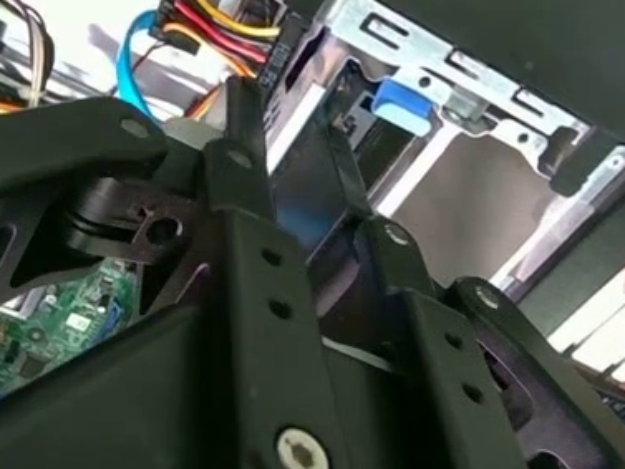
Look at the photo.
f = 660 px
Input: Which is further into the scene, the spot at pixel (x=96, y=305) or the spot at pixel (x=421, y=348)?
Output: The spot at pixel (x=96, y=305) is further away.
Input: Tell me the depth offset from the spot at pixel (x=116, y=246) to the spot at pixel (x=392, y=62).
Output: 56 millimeters more distance.
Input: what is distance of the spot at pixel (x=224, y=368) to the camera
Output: Somewhere near 76 millimeters.
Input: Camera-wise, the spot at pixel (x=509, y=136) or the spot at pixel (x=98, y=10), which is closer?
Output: Pretty sure it's the spot at pixel (x=509, y=136).
